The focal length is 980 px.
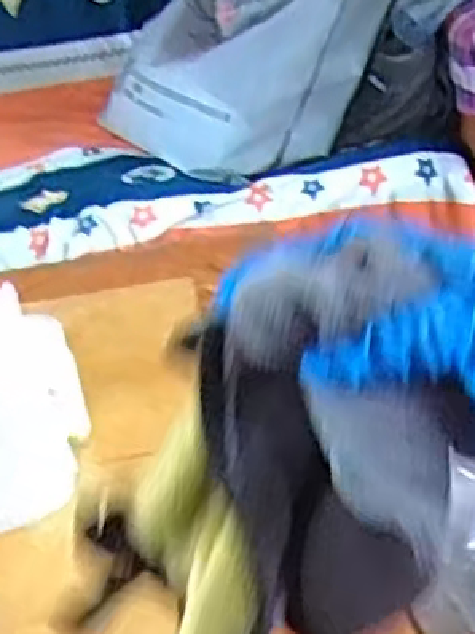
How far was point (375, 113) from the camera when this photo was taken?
4.220 feet

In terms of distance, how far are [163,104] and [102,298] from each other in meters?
0.581

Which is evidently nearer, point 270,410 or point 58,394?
point 270,410

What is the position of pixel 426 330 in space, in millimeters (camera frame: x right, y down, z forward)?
(61, 4, 314)

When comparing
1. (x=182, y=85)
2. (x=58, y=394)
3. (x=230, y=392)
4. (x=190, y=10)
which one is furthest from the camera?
(x=190, y=10)

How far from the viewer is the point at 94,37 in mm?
1541

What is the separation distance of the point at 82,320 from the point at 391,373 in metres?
0.485

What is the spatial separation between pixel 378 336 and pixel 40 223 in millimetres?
960

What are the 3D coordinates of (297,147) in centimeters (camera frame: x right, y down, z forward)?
(7.8, -22.1, 126.7)

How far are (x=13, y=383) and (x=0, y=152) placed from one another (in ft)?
3.457

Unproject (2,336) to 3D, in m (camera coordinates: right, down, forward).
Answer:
(-0.123, 0.010, 0.532)

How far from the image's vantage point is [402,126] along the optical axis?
129.6 cm

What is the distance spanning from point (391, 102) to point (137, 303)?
639 mm

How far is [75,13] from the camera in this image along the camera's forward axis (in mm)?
1540

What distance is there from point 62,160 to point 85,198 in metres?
0.145

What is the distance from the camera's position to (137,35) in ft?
4.987

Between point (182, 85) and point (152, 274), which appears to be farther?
point (182, 85)

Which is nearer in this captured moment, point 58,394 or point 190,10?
point 58,394

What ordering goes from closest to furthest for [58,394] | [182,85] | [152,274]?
1. [58,394]
2. [152,274]
3. [182,85]

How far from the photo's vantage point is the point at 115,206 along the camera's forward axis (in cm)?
120.8

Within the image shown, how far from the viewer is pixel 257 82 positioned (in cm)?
122.5

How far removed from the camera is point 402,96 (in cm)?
127.8

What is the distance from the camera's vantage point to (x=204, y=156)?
1.279 meters
